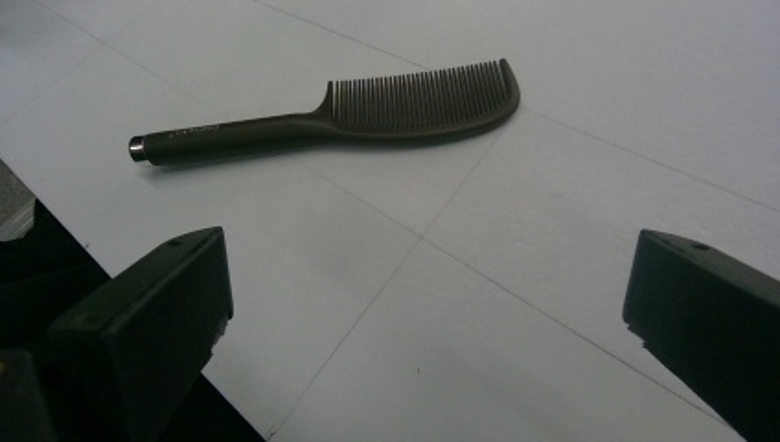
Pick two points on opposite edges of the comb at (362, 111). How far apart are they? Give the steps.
Real span ≈ 21.8 cm
Opposite edges: (130, 142), (518, 91)
Apparent span = √((518 - 130)² + (142 - 91)²) = 391 px
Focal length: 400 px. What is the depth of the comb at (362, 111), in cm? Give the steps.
Distance from the camera = focal length · real span / apparent span = 400 · 21.8 / 391 = 22.3 cm
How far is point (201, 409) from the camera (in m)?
0.173
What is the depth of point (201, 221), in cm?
21.8
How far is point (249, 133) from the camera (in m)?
0.219
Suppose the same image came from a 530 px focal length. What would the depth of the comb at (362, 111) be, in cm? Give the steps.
Distance from the camera = focal length · real span / apparent span = 530 · 21.8 / 391 = 29.5 cm
